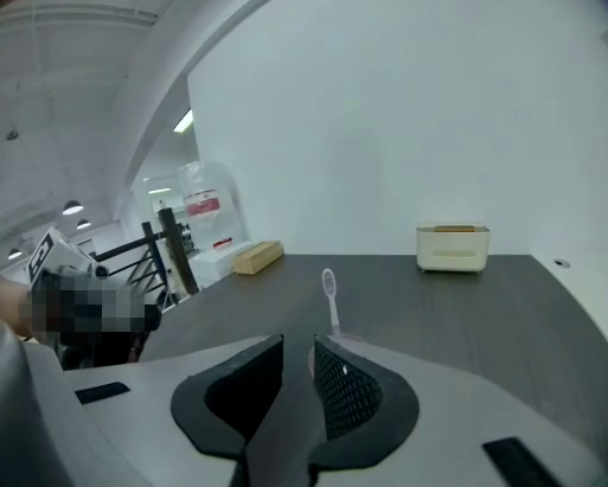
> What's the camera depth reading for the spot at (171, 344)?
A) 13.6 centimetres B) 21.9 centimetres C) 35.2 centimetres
C
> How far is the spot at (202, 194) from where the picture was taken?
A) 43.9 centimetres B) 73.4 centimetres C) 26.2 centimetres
B
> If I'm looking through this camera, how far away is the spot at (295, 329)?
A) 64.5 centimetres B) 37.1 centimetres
B
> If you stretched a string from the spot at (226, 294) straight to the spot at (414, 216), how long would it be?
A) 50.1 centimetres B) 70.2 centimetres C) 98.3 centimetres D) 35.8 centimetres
B
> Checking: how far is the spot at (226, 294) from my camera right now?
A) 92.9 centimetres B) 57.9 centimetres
B
